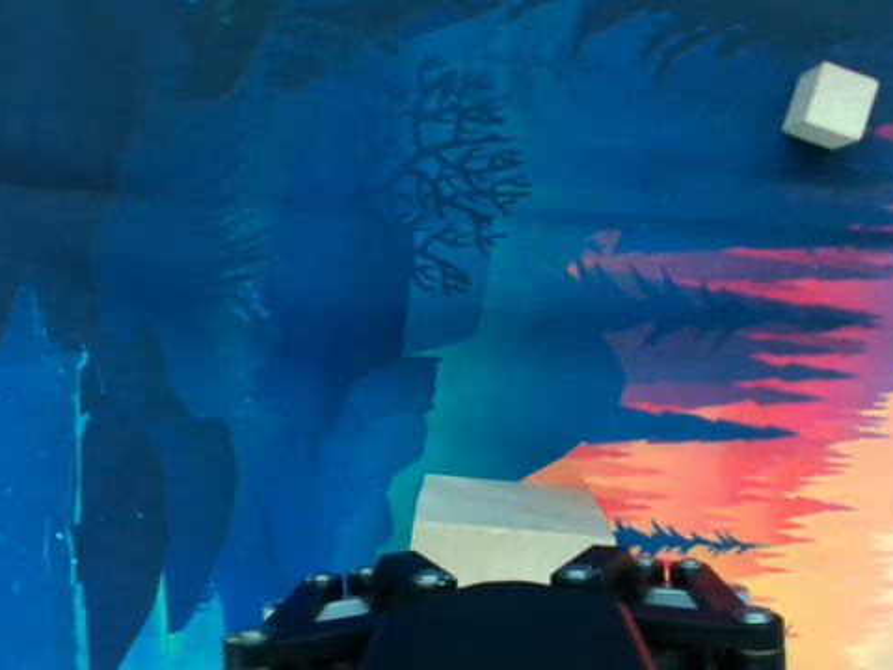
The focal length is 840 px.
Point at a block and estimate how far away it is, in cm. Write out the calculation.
Pixel: (834, 93)
Endpoints: (795, 94), (867, 119)
Apparent span = √((867 - 795)² + (119 - 94)²) = 76 px
Real span ≈ 2.5 cm
Distance from the camera = focal length × real span / apparent span = 840 × 2.5 / 76 = 27.6 cm
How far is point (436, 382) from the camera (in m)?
0.295
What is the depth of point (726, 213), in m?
0.295
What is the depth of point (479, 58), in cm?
28.7
